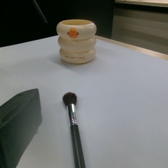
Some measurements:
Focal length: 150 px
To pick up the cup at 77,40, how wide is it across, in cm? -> About 9.5 centimeters.
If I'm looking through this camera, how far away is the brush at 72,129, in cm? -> About 20.6 centimeters.
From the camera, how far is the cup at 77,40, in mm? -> About 368 millimeters.
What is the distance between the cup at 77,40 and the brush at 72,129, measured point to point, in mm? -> About 234 millimeters.
